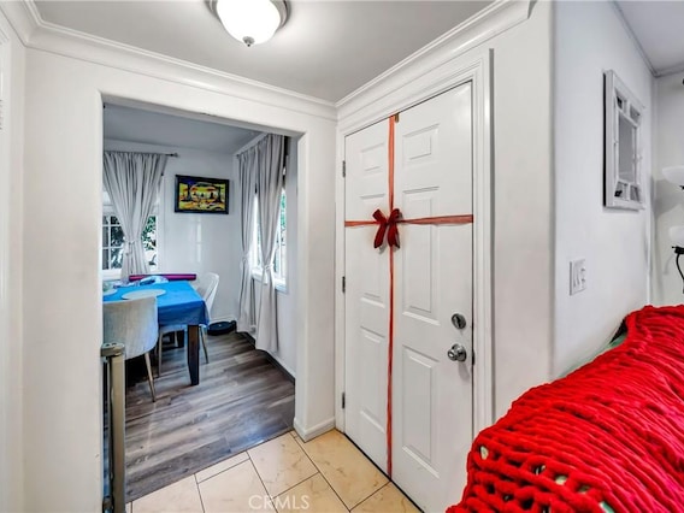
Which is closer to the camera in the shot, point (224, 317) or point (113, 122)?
point (113, 122)

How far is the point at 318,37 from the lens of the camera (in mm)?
1321

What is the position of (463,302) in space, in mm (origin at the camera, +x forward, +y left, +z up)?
(1312, -525, -202)

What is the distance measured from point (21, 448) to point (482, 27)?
253 cm

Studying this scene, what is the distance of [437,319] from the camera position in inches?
56.0

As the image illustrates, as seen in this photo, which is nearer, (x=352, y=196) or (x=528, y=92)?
(x=528, y=92)

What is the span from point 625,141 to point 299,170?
5.82ft

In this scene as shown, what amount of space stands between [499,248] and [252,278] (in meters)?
3.15

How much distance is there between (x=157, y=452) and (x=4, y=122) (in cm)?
192

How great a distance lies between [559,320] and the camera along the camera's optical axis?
1.03m

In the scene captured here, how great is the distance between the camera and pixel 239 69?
5.16 feet

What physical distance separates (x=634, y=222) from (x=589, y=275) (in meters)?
0.68

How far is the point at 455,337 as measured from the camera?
134 centimetres

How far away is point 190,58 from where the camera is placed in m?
1.47

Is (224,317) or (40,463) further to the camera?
(224,317)

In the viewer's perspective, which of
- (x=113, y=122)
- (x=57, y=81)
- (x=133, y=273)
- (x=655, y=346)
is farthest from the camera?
(x=133, y=273)

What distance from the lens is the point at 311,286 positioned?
2.00 meters

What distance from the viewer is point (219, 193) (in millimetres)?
4171

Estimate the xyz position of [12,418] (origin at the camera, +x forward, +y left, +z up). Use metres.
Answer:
(1.14, 1.30, -0.64)

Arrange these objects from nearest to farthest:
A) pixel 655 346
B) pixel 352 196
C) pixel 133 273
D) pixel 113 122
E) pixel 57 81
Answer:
pixel 655 346
pixel 57 81
pixel 352 196
pixel 113 122
pixel 133 273

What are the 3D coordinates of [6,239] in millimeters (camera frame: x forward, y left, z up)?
(1093, 1271, 67)

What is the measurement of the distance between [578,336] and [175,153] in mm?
4407

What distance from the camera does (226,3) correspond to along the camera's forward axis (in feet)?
3.44
